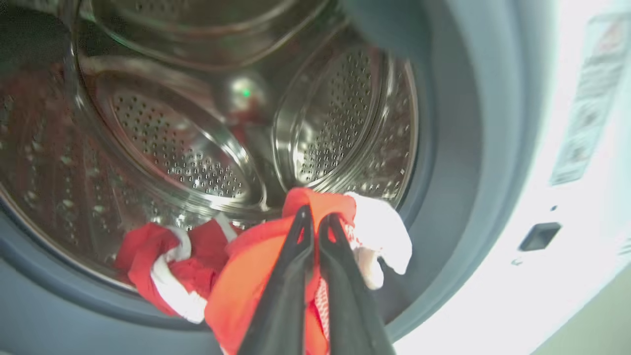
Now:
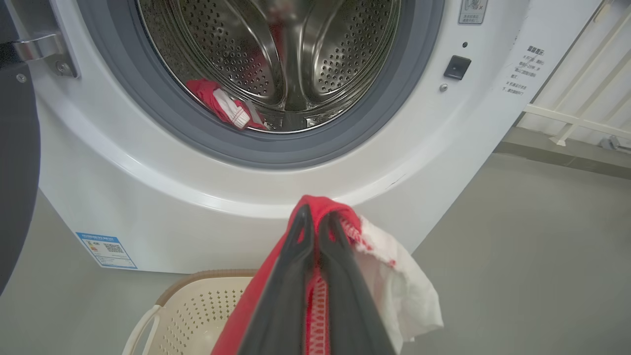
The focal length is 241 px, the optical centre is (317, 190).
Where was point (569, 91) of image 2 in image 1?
hidden
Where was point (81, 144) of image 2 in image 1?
out of view
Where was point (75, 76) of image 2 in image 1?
out of view
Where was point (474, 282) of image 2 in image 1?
out of view
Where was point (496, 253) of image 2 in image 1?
hidden
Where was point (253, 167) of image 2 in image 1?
out of view
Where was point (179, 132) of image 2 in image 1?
out of view
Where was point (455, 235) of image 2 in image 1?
hidden
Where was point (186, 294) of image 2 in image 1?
out of view
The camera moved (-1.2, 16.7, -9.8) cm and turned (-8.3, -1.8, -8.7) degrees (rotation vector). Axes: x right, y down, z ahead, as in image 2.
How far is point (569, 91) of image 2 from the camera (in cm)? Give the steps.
Match in image 1: hidden, so can't triangulate
Estimated depth ≈ 125.2 cm
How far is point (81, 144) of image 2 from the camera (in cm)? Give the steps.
Match in image 1: out of view, so can't triangulate
Estimated depth ≈ 27.4 cm
